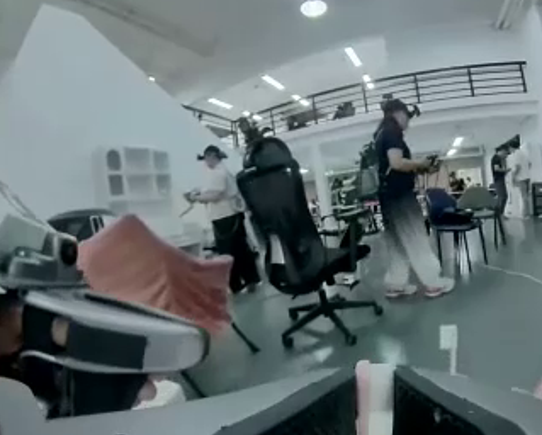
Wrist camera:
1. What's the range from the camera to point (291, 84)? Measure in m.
6.658 metres
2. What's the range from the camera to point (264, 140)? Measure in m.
1.329 metres
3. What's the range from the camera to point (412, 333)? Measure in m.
1.159 metres
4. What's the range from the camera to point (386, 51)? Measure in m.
5.162 metres
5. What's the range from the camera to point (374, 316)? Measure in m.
1.491 metres
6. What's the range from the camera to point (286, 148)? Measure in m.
1.278 metres
